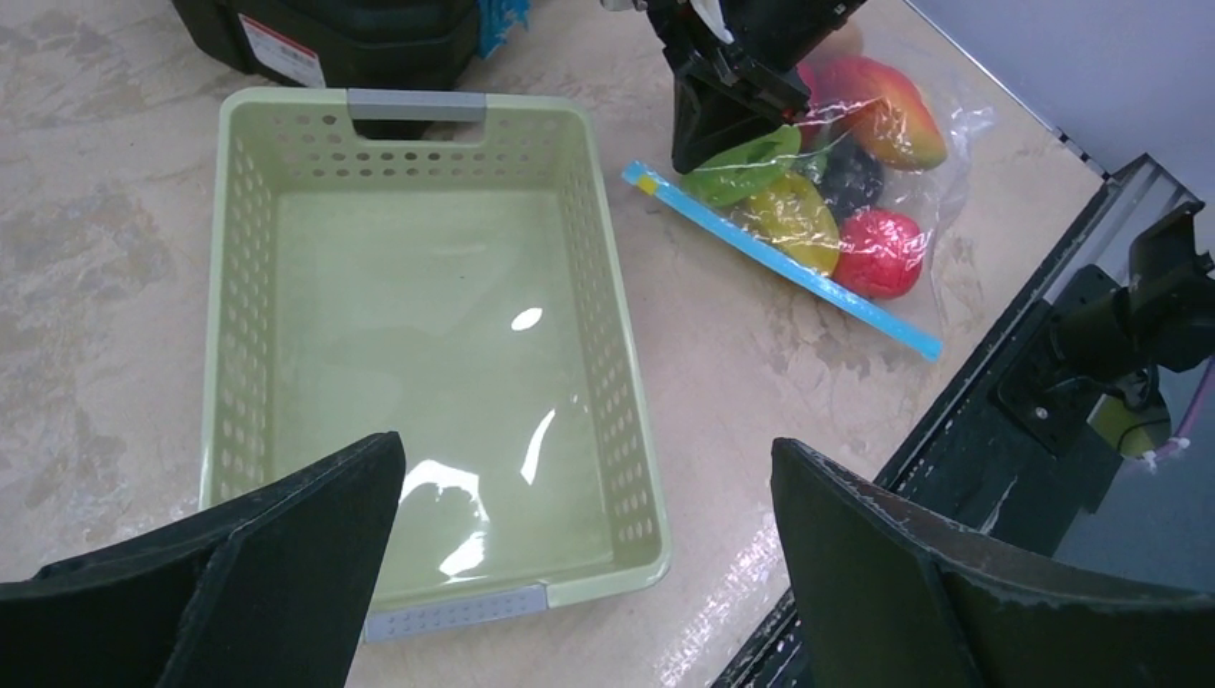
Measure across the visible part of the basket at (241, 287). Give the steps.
True size ≈ 21.1 cm
Opposite edges: (204, 384), (627, 308)
Apparent size = √((627 − 204)² + (384 − 308)²) = 430 px
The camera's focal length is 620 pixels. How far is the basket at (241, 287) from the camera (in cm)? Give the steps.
Depth = focal length × true size / apparent size = 620 × 21.1 / 430 = 30.4 cm
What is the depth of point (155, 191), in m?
0.395
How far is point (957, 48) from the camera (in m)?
0.671
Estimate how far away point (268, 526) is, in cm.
9.0
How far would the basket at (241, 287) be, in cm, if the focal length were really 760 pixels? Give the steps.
Depth = focal length × true size / apparent size = 760 × 21.1 / 430 = 37.3 cm
